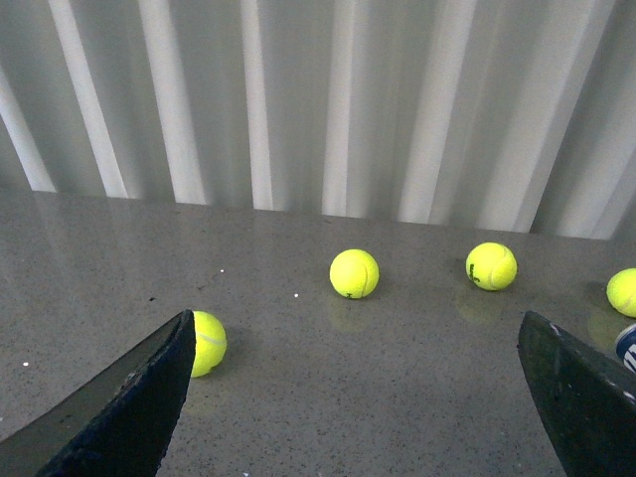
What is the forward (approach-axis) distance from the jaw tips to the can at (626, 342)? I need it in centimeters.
22.5cm or so.
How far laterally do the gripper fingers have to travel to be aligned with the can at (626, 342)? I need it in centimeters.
31.3cm to the right, more or less.
